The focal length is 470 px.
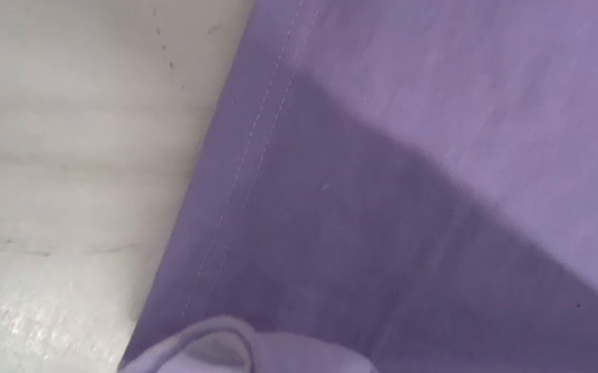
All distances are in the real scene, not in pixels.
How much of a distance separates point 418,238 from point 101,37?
0.128 m

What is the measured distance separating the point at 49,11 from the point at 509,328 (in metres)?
0.196

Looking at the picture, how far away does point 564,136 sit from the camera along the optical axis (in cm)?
18.0

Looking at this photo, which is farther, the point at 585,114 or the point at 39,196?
the point at 585,114

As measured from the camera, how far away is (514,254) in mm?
183

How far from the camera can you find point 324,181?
16.6 cm

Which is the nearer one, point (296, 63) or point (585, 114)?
point (296, 63)

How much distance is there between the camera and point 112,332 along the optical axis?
0.171m

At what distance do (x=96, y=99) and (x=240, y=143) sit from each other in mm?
50

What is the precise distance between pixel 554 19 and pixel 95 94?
165mm

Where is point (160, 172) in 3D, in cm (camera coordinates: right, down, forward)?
(-4.8, -0.5, 16.1)

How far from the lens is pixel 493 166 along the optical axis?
17.6 cm

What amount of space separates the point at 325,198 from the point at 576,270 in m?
0.104

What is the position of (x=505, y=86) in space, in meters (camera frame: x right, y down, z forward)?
(0.075, -0.035, 0.172)

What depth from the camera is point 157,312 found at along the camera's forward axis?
16.7cm

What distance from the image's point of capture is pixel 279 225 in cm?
16.8

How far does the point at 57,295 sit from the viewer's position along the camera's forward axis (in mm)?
165

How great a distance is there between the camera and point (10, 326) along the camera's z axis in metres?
0.164

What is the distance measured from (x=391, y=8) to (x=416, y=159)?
0.051m

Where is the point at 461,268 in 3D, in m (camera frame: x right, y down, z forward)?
(0.060, 0.027, 0.180)
